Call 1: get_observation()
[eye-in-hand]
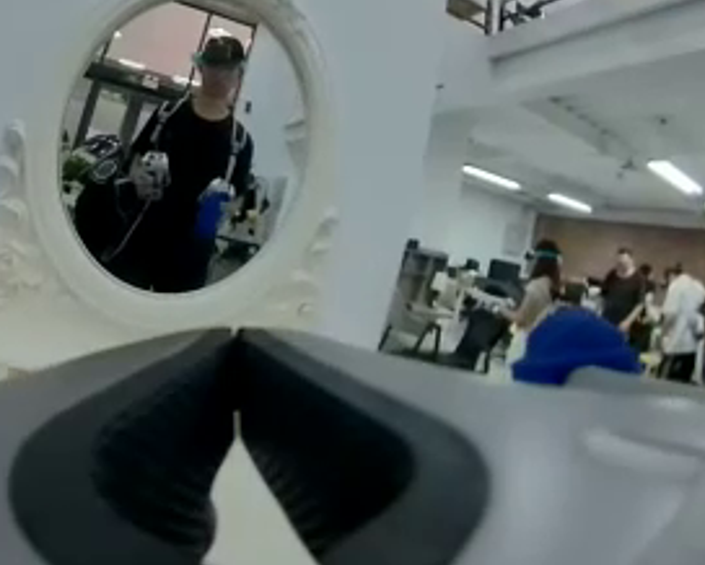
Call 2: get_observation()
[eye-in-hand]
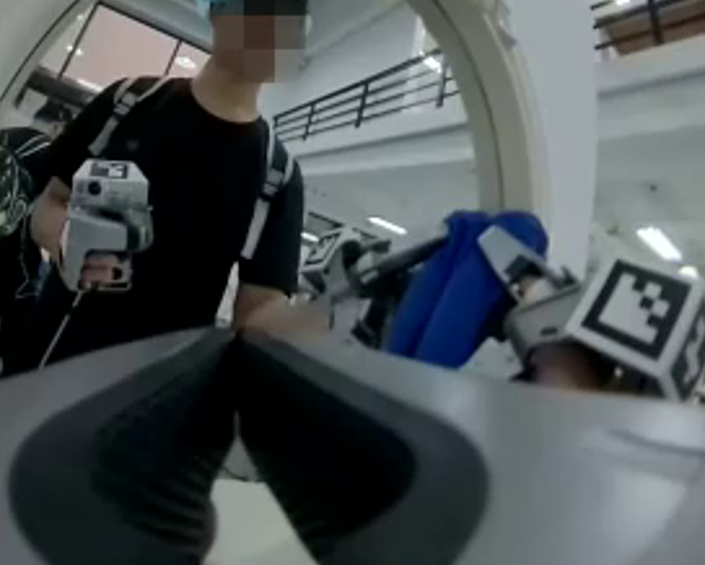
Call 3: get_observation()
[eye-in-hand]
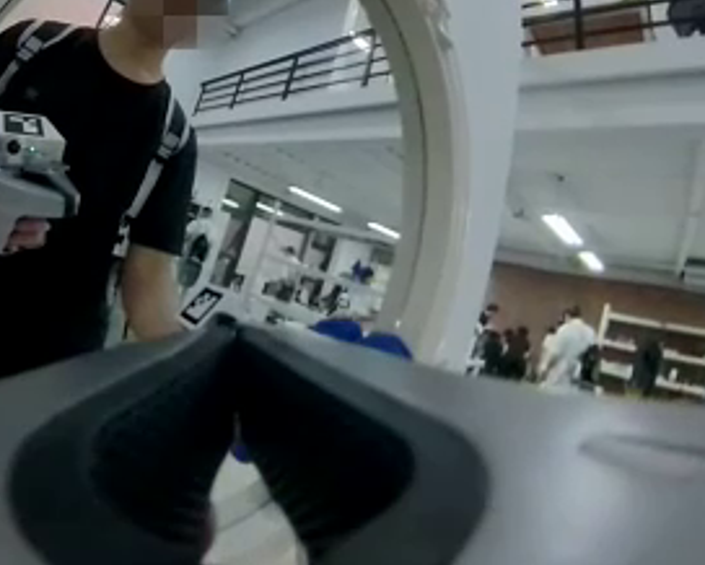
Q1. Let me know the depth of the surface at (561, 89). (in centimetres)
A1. Around 232.7 cm

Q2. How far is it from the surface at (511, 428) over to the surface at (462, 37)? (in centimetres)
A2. Around 56.2 cm

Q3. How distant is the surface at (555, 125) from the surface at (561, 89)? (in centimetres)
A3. Around 23.7 cm

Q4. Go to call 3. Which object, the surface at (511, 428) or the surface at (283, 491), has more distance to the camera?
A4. The surface at (283, 491)

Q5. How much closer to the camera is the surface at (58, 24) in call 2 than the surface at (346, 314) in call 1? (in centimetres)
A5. 70.9 cm

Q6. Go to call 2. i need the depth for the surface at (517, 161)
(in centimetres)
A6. Around 39.0 cm

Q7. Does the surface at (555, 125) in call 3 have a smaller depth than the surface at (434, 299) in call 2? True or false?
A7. False

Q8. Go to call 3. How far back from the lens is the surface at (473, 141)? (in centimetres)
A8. Around 55.5 cm

